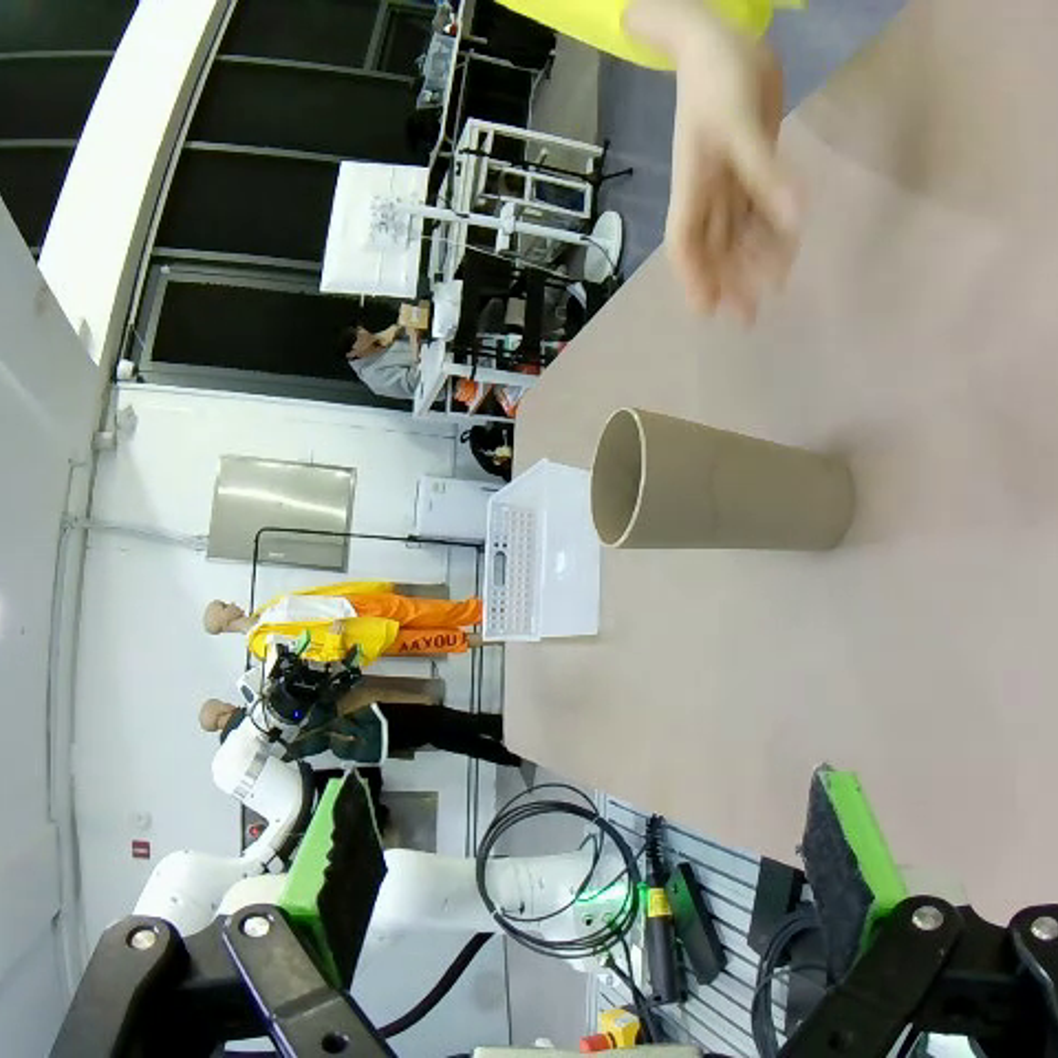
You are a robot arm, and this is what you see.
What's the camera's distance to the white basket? around 1075 mm
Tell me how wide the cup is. around 71 mm
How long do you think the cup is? around 173 mm
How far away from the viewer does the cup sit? around 452 mm
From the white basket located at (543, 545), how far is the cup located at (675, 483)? around 632 mm
